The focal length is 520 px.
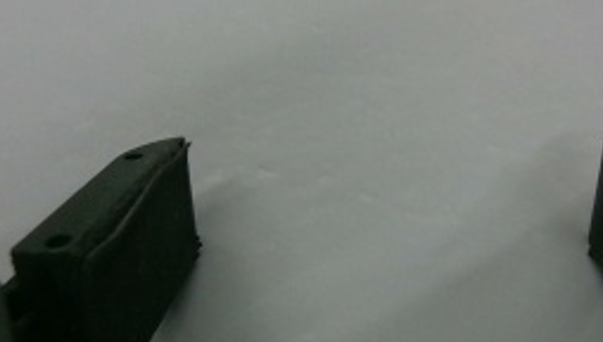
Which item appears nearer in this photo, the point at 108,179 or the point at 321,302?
the point at 108,179

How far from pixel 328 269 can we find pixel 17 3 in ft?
0.344

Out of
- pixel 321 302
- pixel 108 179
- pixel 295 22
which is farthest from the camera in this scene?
pixel 295 22

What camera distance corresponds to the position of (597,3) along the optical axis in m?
0.125

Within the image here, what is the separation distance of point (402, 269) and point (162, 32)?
81 millimetres

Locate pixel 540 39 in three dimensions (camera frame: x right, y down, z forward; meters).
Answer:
(0.059, -0.033, 0.121)

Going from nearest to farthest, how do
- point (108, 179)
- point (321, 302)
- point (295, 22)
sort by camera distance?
1. point (108, 179)
2. point (321, 302)
3. point (295, 22)

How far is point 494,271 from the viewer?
0.322 feet

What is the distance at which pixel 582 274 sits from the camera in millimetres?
97

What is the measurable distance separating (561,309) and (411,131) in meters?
0.046

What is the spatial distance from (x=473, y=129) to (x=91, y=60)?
0.299 feet

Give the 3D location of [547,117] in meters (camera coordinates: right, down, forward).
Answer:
(0.056, -0.012, 0.112)

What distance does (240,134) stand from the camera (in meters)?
0.115

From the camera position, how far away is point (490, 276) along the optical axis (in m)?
0.098

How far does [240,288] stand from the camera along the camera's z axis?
10.1cm

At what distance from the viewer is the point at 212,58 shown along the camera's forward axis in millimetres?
125

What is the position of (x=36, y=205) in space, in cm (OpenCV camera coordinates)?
(-5.4, 0.7, 11.2)

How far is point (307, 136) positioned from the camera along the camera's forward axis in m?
0.114

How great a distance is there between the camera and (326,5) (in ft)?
0.424

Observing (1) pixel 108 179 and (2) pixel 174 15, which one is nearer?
(1) pixel 108 179

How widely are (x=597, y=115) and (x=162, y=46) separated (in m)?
0.104

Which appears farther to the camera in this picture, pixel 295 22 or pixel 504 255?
pixel 295 22

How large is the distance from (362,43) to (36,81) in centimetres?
7.7
